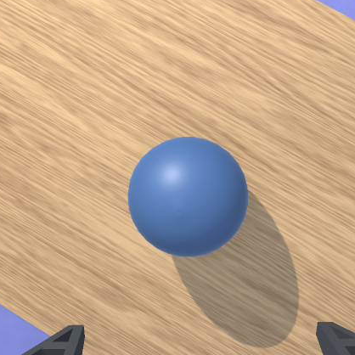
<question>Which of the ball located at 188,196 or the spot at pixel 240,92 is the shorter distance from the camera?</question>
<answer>The ball located at 188,196 sits closer.</answer>
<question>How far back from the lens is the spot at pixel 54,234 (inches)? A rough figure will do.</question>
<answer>I'd estimate 13 inches.</answer>
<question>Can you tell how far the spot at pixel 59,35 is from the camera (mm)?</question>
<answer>Roughly 297 millimetres from the viewpoint.</answer>
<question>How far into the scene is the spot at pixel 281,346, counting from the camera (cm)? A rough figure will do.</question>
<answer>Looks like 32 centimetres.</answer>
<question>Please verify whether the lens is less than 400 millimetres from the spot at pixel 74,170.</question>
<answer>yes</answer>
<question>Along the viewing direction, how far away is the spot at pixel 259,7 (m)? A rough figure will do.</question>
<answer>I'd say 0.28 metres.</answer>
